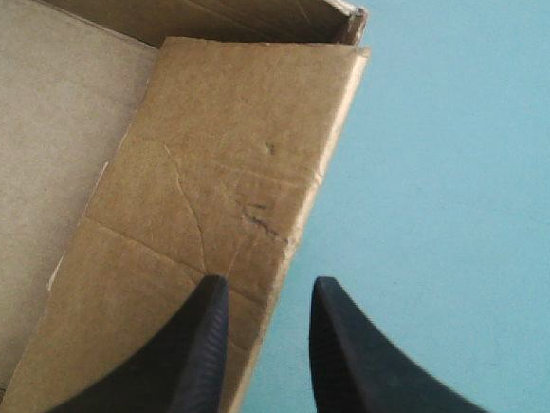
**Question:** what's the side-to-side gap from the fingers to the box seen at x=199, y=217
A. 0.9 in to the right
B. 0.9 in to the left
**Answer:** B. 0.9 in to the left

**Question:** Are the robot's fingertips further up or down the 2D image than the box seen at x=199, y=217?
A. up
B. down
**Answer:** B. down

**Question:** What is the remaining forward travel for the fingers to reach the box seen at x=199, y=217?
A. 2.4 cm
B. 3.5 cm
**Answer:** B. 3.5 cm

